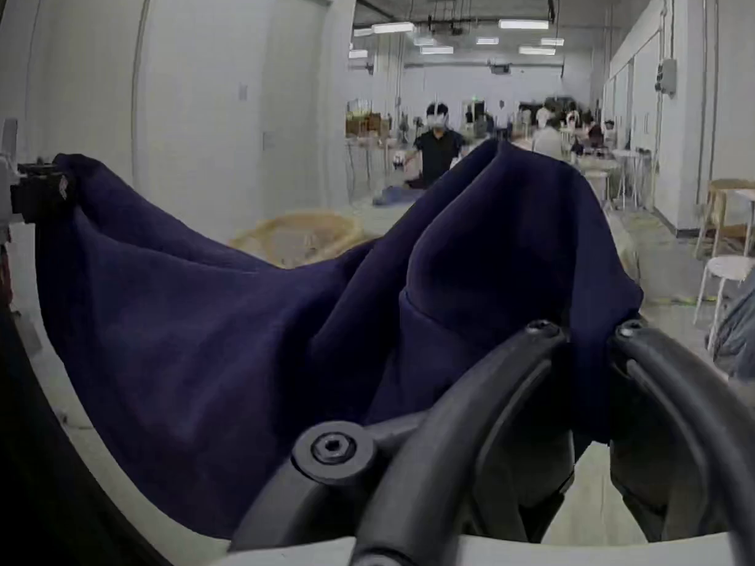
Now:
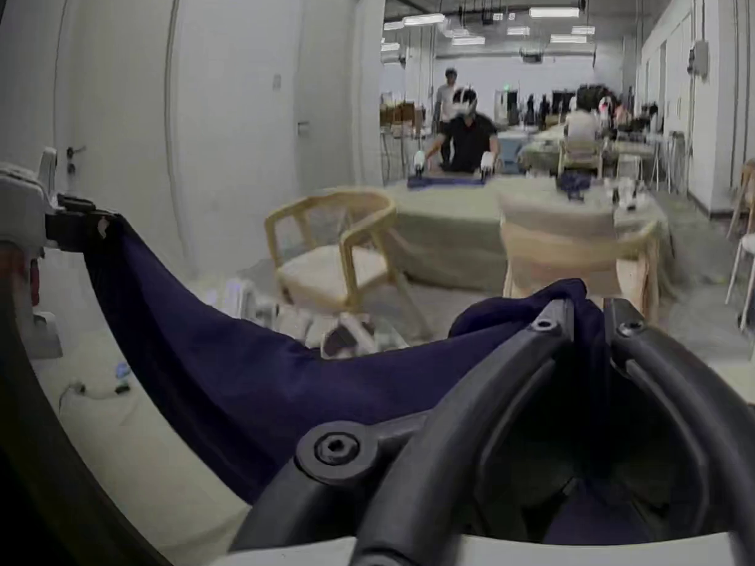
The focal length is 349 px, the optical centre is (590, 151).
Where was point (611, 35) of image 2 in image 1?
[580, 48]
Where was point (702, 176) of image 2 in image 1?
[668, 193]
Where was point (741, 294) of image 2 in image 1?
[708, 315]
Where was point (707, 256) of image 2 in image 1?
[674, 276]
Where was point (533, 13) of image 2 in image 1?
[503, 24]
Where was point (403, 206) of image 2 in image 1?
[368, 227]
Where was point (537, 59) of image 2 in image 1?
[505, 70]
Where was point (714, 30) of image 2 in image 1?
[682, 48]
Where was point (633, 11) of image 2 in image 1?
[602, 25]
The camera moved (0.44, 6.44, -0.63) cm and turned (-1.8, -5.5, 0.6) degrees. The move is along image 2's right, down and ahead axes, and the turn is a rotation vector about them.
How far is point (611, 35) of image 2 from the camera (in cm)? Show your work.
Same point in image 1: (580, 48)
Lens distortion: small
With the camera's turn undone = (580, 48) rotated by (1.8, 5.5, -0.6) degrees = (612, 36)
Disparity in x = 612 − 611 = 1 px, too small to triangulate
Depth ≈ 778.2 cm
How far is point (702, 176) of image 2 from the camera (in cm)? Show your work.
Same point in image 1: (668, 193)
Lens distortion: small
With the camera's turn undone = (668, 193) rotated by (1.8, 5.5, -0.6) degrees = (704, 182)
Disparity in y = 182 − 176 = 6 px, too small to triangulate
Depth ≈ 363.8 cm
